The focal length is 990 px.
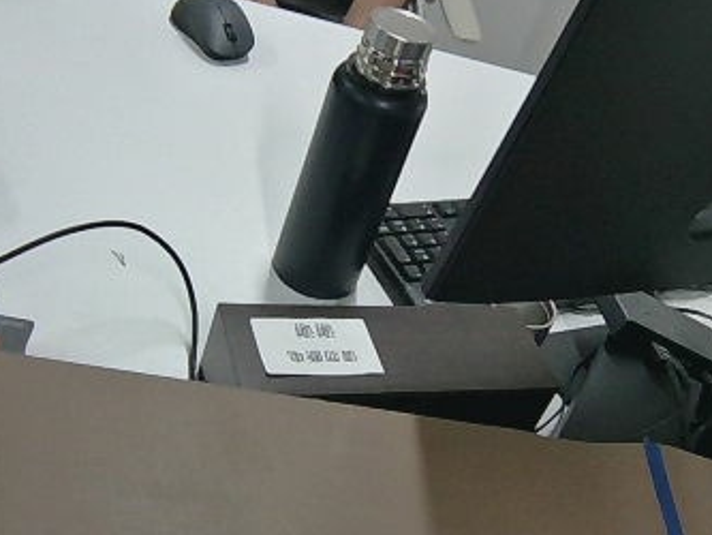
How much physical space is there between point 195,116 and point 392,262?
0.816 feet

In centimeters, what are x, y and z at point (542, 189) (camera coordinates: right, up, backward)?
(10.4, 4.3, -54.6)

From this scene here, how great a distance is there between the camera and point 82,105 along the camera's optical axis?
0.875 m

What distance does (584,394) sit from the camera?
0.718 metres

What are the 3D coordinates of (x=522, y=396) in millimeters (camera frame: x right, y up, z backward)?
(112, -87, -662)

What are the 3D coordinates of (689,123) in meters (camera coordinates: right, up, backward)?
(0.188, 0.081, -0.549)

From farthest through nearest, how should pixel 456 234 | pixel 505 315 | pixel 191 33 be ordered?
1. pixel 191 33
2. pixel 505 315
3. pixel 456 234

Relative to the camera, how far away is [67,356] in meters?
0.654

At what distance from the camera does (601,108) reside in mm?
512

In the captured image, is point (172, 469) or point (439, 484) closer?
point (172, 469)

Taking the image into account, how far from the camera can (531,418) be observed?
68.0 centimetres

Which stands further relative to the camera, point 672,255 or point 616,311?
point 616,311

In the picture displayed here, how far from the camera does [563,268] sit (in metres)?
0.612

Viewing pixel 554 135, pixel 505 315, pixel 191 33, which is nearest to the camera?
pixel 554 135

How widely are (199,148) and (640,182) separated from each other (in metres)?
0.435

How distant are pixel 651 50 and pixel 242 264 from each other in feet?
1.271

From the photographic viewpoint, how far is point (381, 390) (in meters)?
0.618

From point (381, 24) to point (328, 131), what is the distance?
0.084 metres

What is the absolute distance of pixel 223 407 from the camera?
52.4cm

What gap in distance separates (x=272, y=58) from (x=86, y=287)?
419 mm

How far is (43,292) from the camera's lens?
69.3cm

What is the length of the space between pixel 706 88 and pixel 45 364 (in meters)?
0.380

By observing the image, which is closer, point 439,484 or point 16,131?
point 439,484
